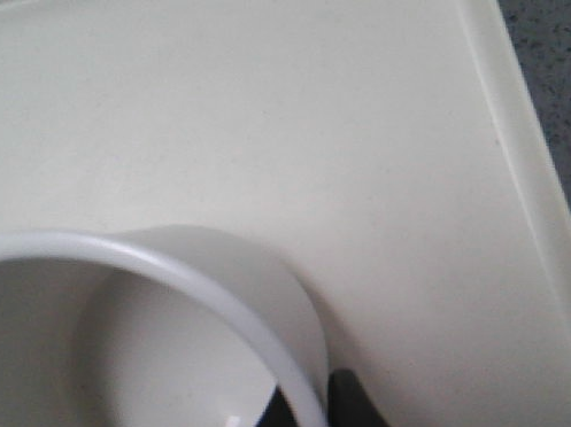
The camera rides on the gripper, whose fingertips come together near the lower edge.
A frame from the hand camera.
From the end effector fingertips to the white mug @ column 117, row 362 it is 8 cm.
